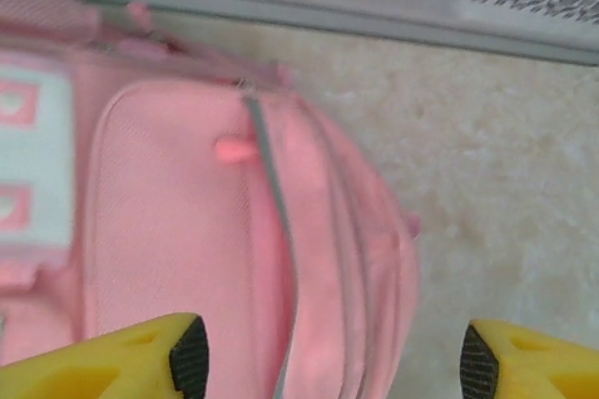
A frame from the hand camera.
Q: When the grey zip at pixel (278, 176) is pulled away from the pink strap at pixel (26, 5), which side of the grey zip at pixel (278, 176) goes first, left or right?
A: Right
Q: In the image, which direction should the pink strap at pixel (26, 5) be nudged to increase its distance from the grey zip at pixel (278, 176), left or right?
A: Left
